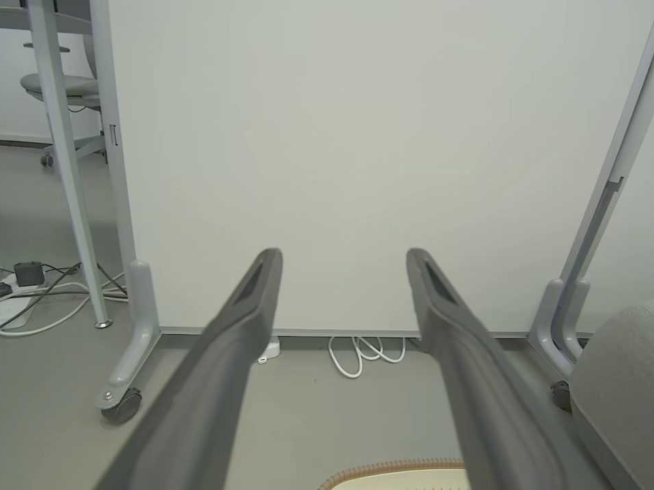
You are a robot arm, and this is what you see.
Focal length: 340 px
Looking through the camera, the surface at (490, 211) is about 27.0 inches away.
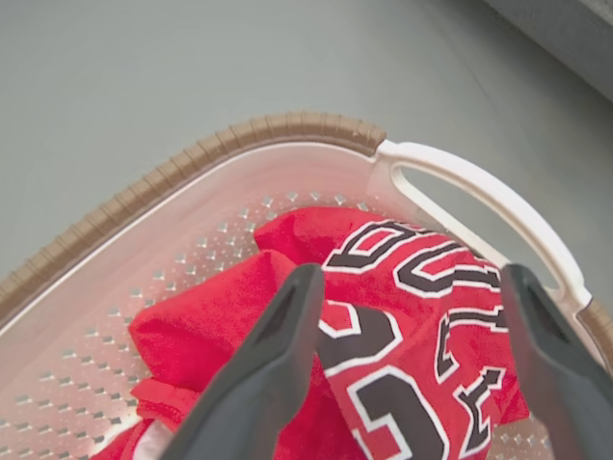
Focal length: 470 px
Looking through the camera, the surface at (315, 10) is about 18.1 inches away.
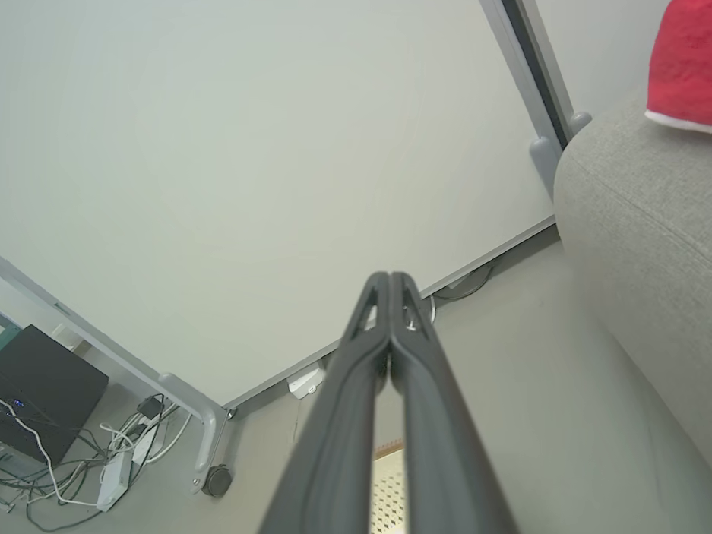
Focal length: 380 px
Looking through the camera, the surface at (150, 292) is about 30.8 inches away.
